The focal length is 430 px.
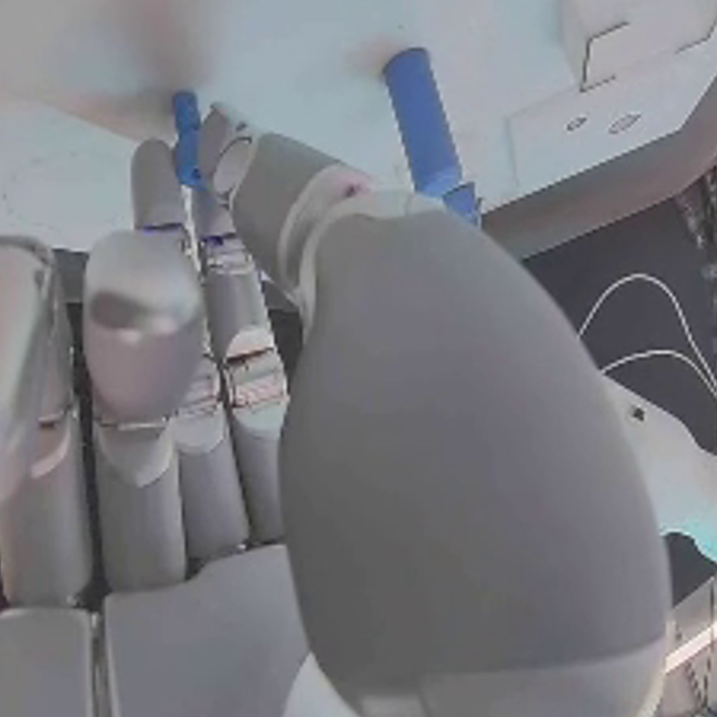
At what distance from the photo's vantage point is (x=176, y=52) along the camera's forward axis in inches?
4.30

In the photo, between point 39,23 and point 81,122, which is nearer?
point 39,23

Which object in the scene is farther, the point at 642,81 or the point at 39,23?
the point at 642,81

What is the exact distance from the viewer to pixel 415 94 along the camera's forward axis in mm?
127

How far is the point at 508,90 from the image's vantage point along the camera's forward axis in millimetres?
182

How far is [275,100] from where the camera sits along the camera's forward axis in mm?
147

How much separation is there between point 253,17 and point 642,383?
2.543 ft

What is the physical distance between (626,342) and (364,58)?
0.710 meters

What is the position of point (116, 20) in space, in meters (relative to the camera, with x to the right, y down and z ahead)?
(-0.066, -0.073, 0.089)

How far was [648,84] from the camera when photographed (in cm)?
20.1

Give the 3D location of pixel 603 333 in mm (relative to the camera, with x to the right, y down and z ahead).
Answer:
(427, -25, 682)

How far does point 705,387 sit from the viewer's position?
628 millimetres

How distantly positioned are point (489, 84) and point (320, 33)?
9.2cm

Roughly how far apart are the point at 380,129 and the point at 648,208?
72.3cm

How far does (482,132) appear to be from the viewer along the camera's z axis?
0.216 metres

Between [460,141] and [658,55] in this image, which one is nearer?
[658,55]

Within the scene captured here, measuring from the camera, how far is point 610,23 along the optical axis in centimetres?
11.9
